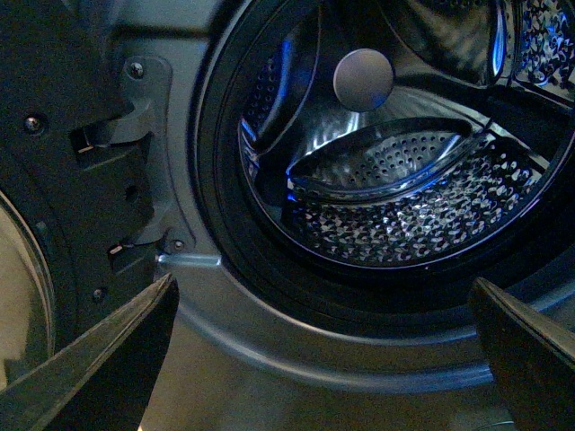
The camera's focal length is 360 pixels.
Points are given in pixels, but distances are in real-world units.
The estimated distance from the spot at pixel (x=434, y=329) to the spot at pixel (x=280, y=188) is 42.3 centimeters.
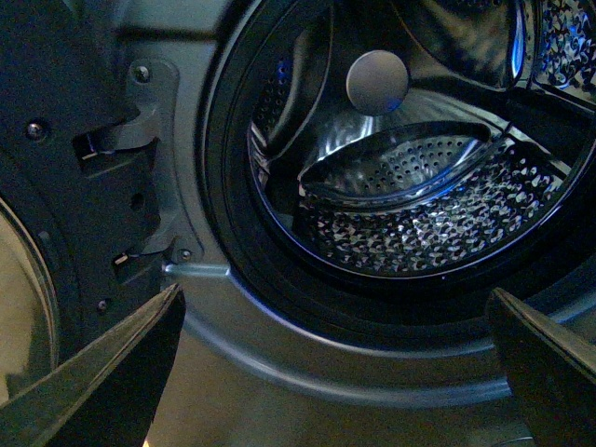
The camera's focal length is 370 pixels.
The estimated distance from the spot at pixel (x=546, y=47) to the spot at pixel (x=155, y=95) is 60.9 centimeters.
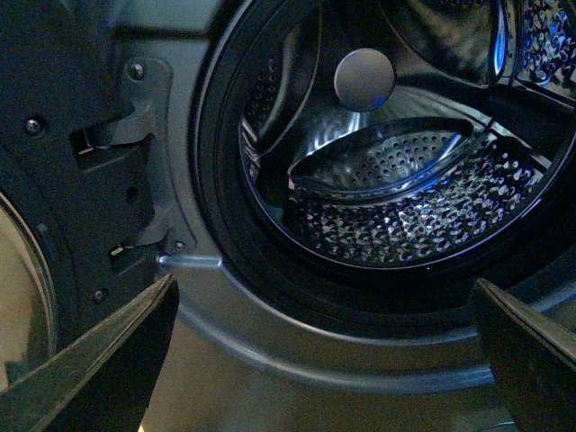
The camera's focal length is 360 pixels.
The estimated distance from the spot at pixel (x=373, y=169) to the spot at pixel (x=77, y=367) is 73.0 centimeters.
